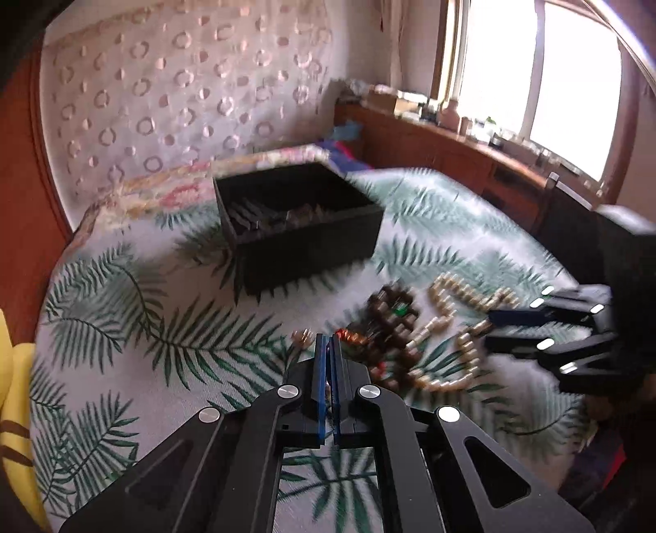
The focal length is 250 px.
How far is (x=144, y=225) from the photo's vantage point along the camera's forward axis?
26.6 centimetres

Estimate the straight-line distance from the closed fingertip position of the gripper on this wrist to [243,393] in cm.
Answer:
6.6

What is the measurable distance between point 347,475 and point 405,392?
0.067 m

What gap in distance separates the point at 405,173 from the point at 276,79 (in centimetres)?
180.3

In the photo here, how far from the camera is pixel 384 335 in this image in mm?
165

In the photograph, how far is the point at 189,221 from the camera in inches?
10.75

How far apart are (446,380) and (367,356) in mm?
62

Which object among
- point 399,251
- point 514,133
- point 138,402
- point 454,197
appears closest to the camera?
point 138,402

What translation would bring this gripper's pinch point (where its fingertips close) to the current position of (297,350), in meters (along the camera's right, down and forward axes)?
(-0.021, 0.015, 0.038)

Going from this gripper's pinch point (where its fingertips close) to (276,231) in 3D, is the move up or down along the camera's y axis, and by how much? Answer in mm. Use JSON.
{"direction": "up", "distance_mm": 67}

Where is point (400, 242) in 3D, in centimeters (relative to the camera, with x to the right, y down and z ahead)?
(7.9, -3.9, 26.5)

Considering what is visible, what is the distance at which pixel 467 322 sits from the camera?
194 millimetres

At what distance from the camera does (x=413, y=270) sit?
236mm

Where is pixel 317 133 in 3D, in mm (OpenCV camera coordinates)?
(-94, -1290, 1964)

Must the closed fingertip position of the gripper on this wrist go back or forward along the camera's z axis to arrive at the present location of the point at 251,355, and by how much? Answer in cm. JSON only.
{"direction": "forward", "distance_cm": 3.2}

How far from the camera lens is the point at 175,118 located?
4.317 feet

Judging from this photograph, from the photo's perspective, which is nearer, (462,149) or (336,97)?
(462,149)

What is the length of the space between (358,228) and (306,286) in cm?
6.6

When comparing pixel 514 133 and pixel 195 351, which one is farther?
pixel 514 133

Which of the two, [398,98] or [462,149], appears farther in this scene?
[398,98]

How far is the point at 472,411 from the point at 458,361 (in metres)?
0.042

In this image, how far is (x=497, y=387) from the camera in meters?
0.150

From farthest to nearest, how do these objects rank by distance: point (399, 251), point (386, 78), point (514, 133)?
1. point (386, 78)
2. point (514, 133)
3. point (399, 251)

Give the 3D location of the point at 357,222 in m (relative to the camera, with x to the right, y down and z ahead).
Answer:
(0.024, -0.046, 0.201)

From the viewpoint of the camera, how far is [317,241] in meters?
0.194

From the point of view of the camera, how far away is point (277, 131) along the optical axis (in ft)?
5.908

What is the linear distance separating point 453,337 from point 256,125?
209.1 centimetres
